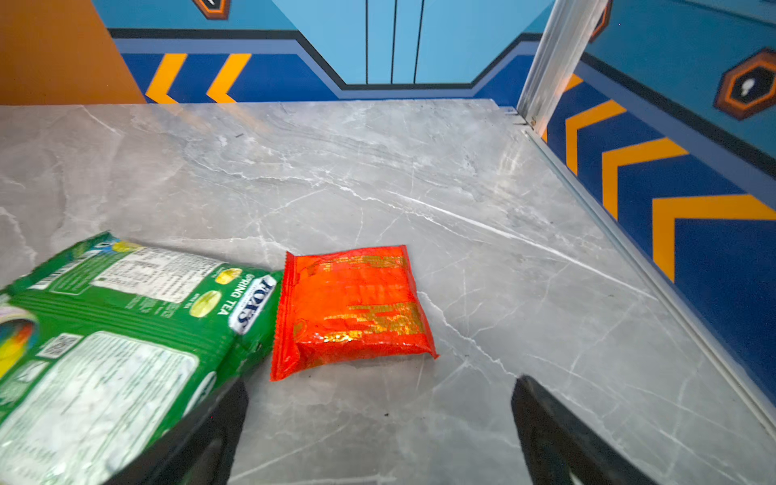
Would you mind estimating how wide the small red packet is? 9.2 cm
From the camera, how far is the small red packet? 17.2 cm
